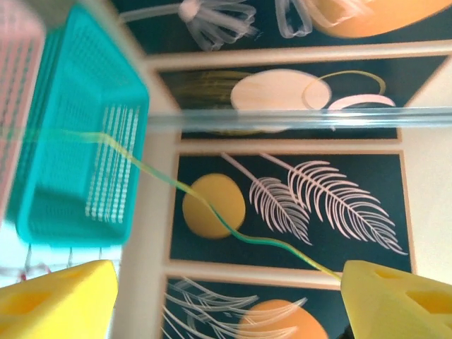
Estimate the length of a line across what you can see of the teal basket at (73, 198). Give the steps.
Real size ≈ 34.8 cm
Edge pixels: (63, 246), (110, 38)
Apparent size = sqrt((110 - 63)^2 + (246 - 38)^2) = 213 px
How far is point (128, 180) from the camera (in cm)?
58.2
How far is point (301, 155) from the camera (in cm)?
78.0
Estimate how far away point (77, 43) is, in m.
0.46
